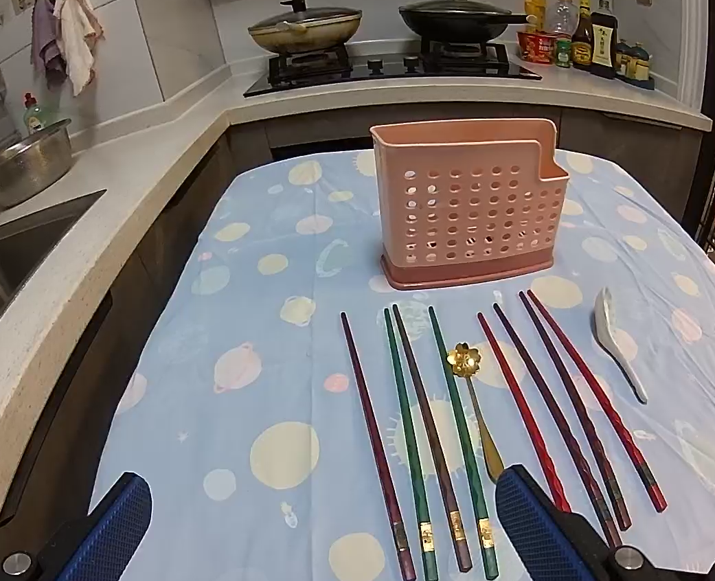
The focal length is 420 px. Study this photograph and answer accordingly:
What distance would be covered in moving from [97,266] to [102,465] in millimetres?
235

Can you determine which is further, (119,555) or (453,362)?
(453,362)

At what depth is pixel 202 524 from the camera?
0.238 metres

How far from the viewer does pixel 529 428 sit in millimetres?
279

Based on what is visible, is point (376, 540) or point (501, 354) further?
point (501, 354)

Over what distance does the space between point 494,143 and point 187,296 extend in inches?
13.42

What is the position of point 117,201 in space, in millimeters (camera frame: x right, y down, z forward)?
(-346, -142, 541)

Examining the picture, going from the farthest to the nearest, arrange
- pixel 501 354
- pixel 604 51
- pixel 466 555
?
pixel 604 51, pixel 501 354, pixel 466 555

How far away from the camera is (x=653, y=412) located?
0.904 ft

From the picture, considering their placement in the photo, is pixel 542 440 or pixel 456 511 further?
pixel 542 440

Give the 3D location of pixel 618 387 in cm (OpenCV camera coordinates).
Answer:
(22.1, 7.3, 29.9)

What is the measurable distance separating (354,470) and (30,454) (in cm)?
28.7

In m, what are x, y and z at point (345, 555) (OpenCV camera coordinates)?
(-0.005, 0.160, 0.221)

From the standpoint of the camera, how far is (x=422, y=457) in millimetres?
273

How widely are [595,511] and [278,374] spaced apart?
0.267 metres

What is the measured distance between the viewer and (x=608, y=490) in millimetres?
233

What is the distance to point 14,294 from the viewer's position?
0.386m

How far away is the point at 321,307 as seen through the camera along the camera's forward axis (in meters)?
0.398

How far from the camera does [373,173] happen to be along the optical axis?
61.8 cm

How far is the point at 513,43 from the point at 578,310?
1.320 metres

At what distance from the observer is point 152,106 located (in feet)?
2.852

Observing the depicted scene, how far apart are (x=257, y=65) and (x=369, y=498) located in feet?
4.876

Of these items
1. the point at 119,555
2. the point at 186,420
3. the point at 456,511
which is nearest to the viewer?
the point at 119,555
